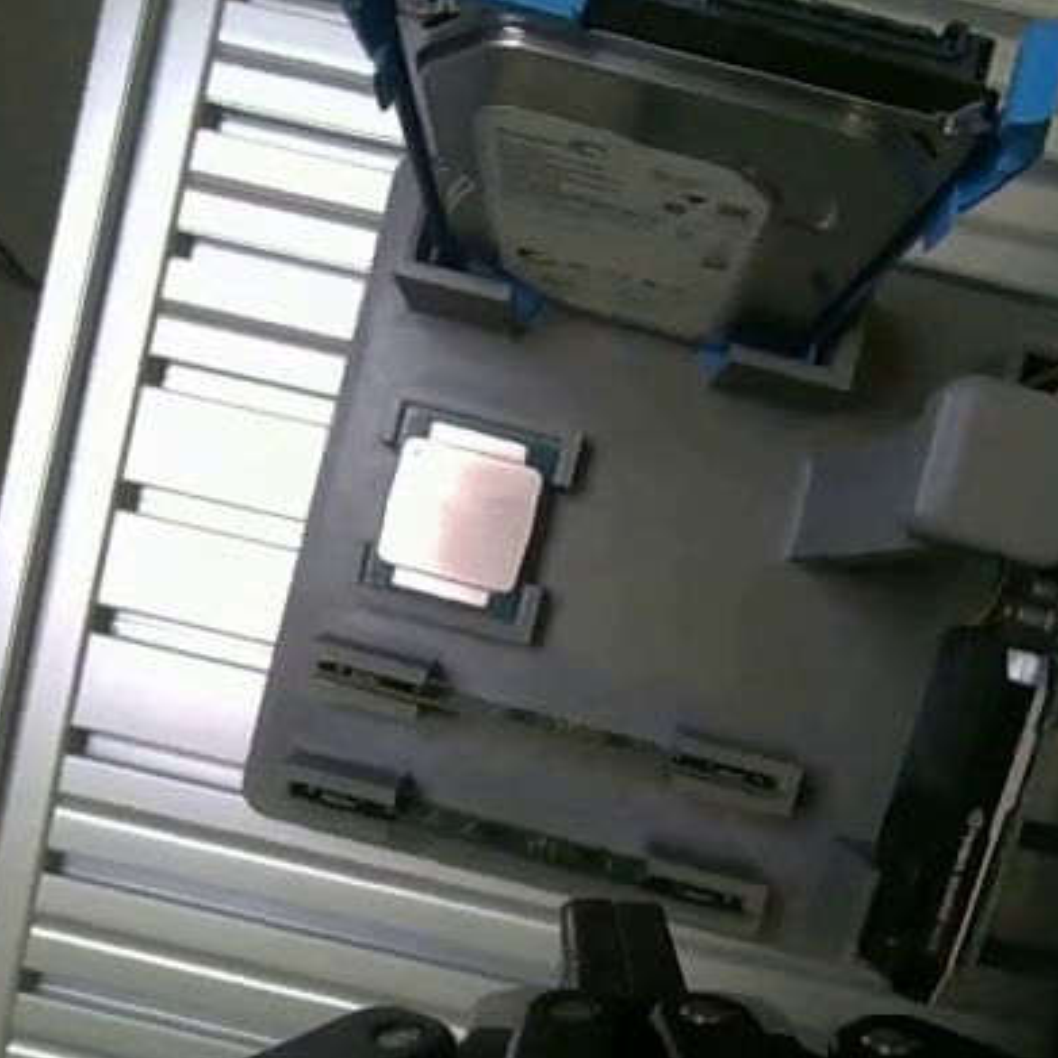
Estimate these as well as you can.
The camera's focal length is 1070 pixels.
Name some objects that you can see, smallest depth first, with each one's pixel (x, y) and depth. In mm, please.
silver hard drive: [637, 182]; 215 mm
computer processor: [455, 537]; 309 mm

